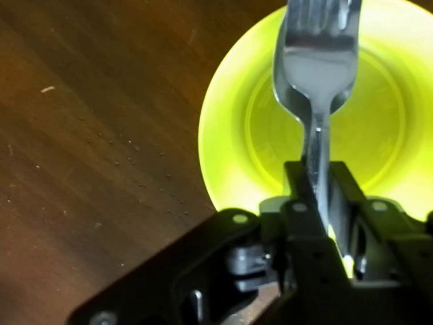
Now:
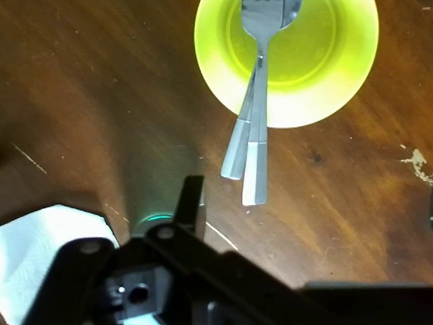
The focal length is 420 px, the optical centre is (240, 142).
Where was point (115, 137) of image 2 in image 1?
hidden
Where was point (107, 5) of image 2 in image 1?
[75, 125]
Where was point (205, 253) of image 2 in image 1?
on the gripper
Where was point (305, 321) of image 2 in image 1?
on the gripper
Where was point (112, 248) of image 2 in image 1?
on the gripper
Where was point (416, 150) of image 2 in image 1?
out of view
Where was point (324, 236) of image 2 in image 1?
out of view
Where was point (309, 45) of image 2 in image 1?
[369, 138]
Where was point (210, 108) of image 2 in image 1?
hidden
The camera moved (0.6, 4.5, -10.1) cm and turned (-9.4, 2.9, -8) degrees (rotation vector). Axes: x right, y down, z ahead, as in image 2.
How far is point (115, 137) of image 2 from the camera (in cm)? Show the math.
Same point in image 1: hidden, so can't triangulate
Estimated depth ≈ 35.5 cm
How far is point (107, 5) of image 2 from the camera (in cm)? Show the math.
Same point in image 1: (75, 125)
Lens distortion: small
Without the rotation = (75, 125) rotated by (9.4, -2.9, 8) degrees = (55, 28)
Disparity in x = 55 − 107 = -52 px
Pixels from centre = 55 − 240 = -185 px
Depth = (focal length × move right − pixels from centre × move ahead) ÷ disparity = (420 × 0.6 − (-185) × (-10.1)) ÷ (-52) = (252 − 1868.5) ÷ (-52) = -1616.5 ÷ (-52) = 31.1 cm
